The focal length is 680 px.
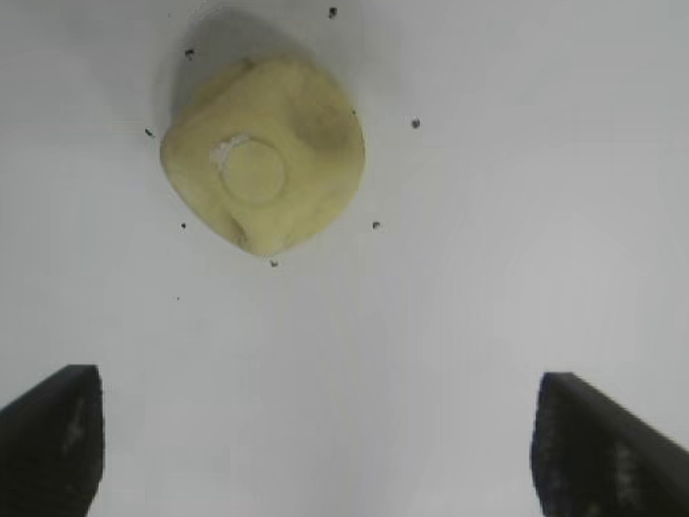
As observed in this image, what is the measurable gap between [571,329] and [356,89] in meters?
0.110

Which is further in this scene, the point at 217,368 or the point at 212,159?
the point at 217,368

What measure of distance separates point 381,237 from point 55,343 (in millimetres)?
125

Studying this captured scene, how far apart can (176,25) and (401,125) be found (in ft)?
0.260

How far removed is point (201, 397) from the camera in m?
0.251

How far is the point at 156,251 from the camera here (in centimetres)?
23.6

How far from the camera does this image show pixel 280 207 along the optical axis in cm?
18.7

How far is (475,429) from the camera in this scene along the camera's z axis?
0.251m

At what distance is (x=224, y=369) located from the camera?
248 mm

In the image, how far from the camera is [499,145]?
223mm

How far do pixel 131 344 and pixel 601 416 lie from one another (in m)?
0.184

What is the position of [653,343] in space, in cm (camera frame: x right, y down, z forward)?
(10.6, 2.9, 24.1)

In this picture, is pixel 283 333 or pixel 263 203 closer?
pixel 263 203

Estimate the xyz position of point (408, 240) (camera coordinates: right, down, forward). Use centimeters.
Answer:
(2.2, -0.6, 23.3)

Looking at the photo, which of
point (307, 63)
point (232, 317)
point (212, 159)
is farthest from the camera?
point (232, 317)

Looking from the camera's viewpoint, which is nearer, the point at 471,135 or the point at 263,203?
the point at 263,203

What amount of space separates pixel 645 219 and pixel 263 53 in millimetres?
136

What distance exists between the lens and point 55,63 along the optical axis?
0.220 metres

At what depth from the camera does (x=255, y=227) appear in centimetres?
18.9

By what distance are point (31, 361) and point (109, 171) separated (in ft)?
0.258

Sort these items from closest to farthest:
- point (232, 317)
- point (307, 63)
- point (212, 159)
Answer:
1. point (212, 159)
2. point (307, 63)
3. point (232, 317)

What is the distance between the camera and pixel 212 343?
24.5cm

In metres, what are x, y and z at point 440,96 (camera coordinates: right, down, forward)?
(0.031, -0.052, 0.220)
